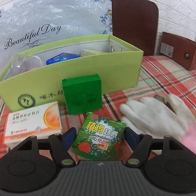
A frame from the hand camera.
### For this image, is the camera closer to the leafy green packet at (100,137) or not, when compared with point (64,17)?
Yes

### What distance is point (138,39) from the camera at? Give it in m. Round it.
0.35 m

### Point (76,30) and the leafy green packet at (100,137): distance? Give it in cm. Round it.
28 cm

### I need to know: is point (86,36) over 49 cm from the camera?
No

